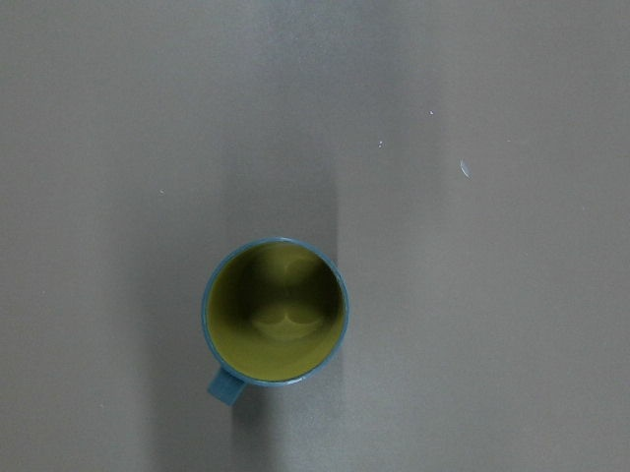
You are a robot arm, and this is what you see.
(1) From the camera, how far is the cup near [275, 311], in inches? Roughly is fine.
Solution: 14 in from the camera.
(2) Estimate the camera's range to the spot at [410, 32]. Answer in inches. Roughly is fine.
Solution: That's 14 in.
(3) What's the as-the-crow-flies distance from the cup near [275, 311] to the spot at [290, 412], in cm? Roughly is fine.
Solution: Around 8 cm, point to point.
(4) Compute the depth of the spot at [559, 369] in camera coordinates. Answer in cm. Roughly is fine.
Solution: I'd estimate 35 cm.
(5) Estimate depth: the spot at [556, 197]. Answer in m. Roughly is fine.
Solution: The camera is 0.35 m from the spot at [556, 197].
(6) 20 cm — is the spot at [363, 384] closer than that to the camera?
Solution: No.
